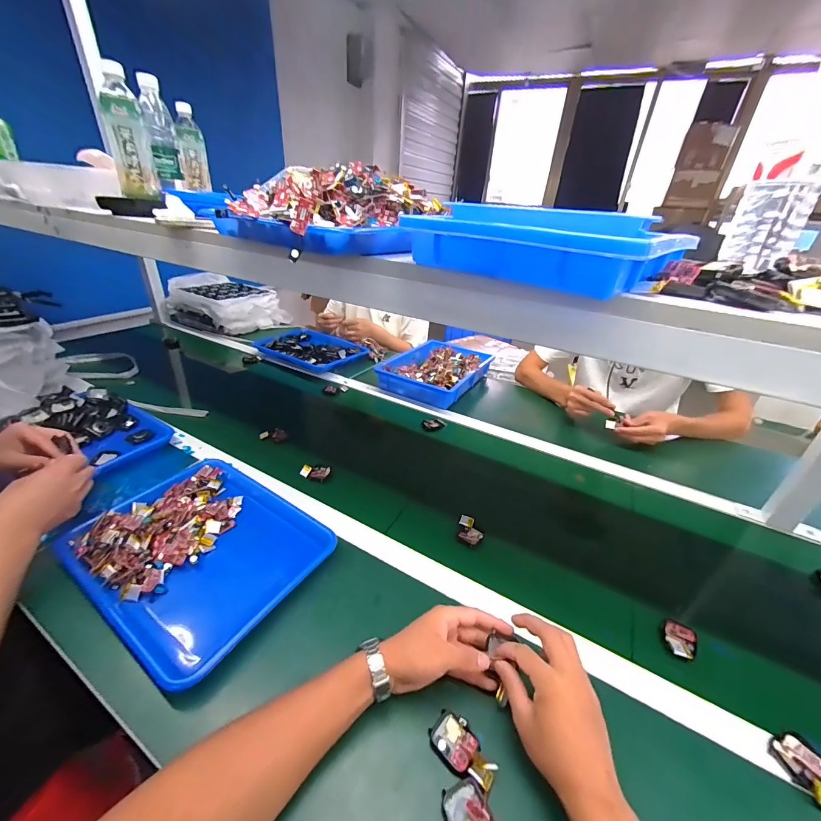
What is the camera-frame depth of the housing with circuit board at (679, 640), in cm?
46.5
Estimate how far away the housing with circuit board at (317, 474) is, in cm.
70.7
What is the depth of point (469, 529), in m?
0.586
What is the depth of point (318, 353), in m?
1.199
